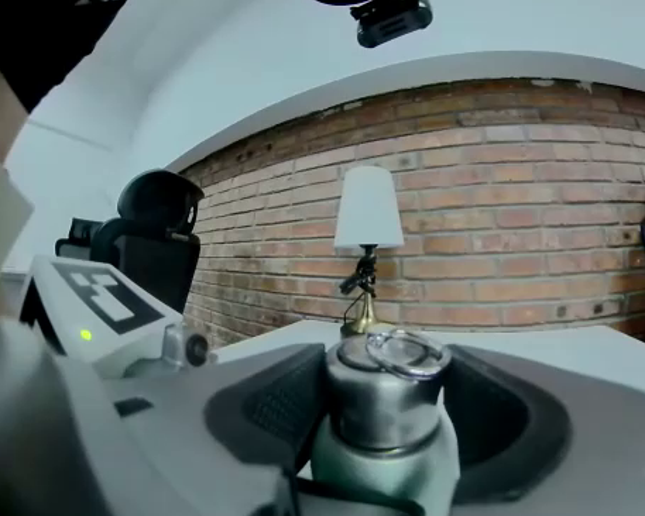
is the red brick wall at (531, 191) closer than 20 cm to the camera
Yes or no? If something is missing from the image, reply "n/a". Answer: No.
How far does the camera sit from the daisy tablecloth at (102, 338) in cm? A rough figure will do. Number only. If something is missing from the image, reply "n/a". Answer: n/a
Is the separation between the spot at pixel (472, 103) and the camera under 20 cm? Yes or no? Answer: No.
